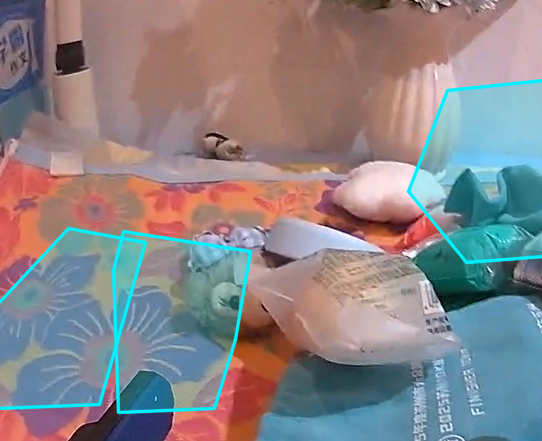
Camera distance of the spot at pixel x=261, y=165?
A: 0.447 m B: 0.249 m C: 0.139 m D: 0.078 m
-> A
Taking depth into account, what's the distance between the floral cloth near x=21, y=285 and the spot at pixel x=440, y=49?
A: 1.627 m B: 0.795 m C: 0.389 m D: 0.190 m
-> C
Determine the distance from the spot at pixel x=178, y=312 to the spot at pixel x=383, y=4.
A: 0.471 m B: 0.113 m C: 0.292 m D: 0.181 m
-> C
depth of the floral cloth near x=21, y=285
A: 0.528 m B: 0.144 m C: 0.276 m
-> C
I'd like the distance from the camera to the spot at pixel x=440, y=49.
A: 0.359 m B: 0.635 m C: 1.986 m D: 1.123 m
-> A
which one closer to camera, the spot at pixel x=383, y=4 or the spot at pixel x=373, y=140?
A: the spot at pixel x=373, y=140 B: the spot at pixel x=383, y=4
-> B
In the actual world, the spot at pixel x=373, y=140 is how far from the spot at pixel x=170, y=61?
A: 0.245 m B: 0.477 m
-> A
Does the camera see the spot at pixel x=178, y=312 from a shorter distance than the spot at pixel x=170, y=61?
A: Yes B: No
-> A
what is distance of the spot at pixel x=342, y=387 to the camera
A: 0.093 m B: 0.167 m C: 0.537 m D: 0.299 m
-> B
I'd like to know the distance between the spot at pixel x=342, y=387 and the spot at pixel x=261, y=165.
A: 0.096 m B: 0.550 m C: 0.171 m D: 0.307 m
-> D
